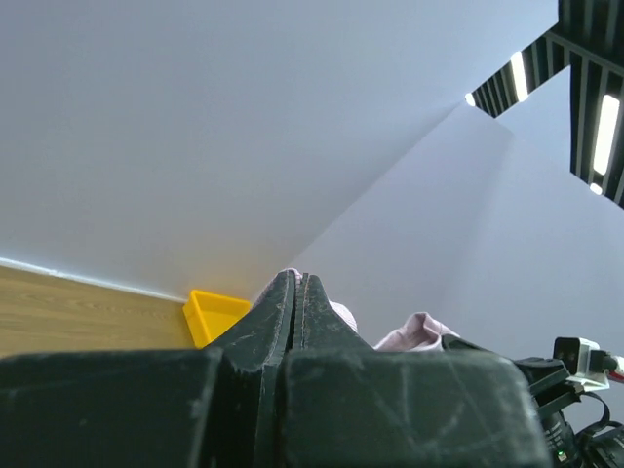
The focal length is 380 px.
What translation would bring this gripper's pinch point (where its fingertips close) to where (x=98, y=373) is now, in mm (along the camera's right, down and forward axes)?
(-13, -5, -117)

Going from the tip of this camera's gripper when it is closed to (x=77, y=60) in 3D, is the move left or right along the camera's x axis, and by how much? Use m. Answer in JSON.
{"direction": "left", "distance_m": 0.340}

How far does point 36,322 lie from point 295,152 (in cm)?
60.2

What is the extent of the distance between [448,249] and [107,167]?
2.535 feet

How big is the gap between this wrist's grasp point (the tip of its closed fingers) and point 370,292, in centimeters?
90.0

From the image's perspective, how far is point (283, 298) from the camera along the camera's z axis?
0.111 metres

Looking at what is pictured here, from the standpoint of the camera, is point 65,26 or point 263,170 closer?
point 65,26

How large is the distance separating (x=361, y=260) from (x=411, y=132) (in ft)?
1.203

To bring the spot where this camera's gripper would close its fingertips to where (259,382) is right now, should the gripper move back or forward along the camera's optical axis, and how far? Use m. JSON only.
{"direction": "back", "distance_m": 0.101}

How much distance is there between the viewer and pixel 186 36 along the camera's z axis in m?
0.587

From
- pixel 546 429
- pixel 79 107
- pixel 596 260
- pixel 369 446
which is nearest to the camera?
pixel 369 446

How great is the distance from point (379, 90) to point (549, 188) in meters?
0.447

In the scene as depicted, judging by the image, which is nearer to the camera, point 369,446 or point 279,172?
point 369,446

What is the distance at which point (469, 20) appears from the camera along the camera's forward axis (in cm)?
78.5

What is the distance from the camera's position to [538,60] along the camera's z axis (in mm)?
3763

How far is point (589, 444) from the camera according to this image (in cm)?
35.0

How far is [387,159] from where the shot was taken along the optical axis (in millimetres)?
1017

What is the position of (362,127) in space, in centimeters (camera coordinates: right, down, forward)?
(11.1, -26.2, 89.0)

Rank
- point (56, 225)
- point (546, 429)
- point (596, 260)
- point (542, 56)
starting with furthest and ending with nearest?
point (542, 56) → point (596, 260) → point (56, 225) → point (546, 429)

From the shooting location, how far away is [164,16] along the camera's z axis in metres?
0.554

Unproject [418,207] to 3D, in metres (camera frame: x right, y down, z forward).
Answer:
(0.277, -0.086, 1.015)

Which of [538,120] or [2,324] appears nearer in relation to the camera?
[2,324]

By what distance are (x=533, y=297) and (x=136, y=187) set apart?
0.867m

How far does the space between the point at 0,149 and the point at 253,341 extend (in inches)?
28.56

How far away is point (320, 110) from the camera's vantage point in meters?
0.803

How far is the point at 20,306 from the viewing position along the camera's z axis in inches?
26.56

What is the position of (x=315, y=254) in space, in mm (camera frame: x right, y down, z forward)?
(2, 47, 1157)
